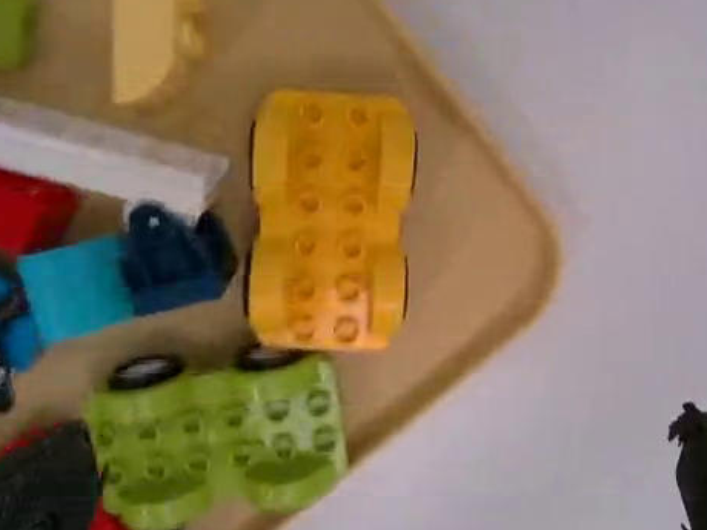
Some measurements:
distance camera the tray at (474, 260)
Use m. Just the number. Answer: 0.249
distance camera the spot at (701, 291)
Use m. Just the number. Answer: 0.259
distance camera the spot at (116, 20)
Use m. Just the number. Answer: 0.199
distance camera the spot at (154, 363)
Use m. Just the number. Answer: 0.239
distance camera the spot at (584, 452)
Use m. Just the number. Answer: 0.272
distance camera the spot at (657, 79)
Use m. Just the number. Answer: 0.240
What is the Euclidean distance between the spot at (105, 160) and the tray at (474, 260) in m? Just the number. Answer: 0.144
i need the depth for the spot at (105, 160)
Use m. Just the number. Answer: 0.197
